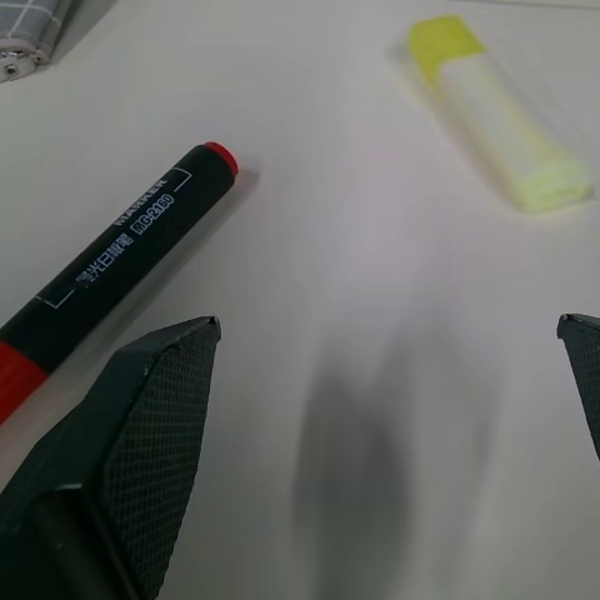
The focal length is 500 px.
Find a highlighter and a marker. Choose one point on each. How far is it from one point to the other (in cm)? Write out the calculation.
Highlighter: pixel (498, 111), depth: about 19.1 cm
Marker: pixel (91, 288), depth: about 15.0 cm
Difference in the image plane: about 15.3 cm
Depth difference = 19.1 - 15.0 = 4.1 cm
Distance = sqrt(difference in the image plane^2 + depth difference^2) = sqrt(15.3^2 + 4.1^2) = 15.8 cm
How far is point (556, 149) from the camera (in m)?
0.17
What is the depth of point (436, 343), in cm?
14.4
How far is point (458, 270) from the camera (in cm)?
15.9
